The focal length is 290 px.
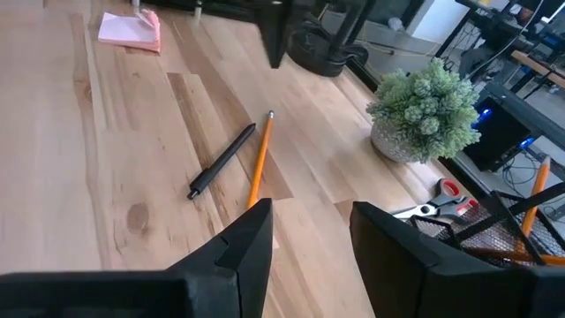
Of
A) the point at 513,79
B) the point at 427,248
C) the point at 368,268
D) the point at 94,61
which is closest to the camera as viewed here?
the point at 427,248

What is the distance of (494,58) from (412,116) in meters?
3.319

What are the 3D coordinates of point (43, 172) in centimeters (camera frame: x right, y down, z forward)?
(-19.9, 1.2, 22.8)

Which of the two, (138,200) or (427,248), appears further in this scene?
(138,200)

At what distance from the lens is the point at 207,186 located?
0.279 metres

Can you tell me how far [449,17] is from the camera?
4.410 meters

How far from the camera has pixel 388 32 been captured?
4563 mm

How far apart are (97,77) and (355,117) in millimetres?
375

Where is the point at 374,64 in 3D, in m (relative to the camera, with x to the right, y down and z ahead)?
(1.045, -1.155, 3.484)

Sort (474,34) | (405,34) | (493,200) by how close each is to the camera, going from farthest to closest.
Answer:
(405,34)
(474,34)
(493,200)

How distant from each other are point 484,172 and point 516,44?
1.319m

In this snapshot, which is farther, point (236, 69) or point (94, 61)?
point (236, 69)

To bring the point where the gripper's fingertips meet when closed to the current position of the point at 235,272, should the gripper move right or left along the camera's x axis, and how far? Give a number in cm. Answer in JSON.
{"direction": "left", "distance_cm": 2.1}

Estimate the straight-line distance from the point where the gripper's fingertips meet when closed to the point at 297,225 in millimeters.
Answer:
184

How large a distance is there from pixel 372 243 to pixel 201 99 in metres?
0.336

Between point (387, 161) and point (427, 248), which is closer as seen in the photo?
point (427, 248)

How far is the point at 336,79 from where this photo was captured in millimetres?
581

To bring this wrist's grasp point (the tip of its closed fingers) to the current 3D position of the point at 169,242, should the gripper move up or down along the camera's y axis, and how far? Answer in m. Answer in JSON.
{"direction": "down", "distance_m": 0.049}

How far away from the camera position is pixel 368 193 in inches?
14.37

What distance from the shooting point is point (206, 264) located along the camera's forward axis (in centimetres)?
5.9

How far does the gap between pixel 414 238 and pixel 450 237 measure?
289 millimetres

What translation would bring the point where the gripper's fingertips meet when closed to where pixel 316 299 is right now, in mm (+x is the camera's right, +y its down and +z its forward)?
(12, 100, 130)

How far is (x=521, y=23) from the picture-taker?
2.692m

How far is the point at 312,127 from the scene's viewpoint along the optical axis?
42.4 centimetres

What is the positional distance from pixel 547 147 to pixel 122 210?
334.9 cm

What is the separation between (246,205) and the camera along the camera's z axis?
0.281 meters

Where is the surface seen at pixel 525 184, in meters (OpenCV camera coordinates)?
(2.165, 0.236, 2.587)
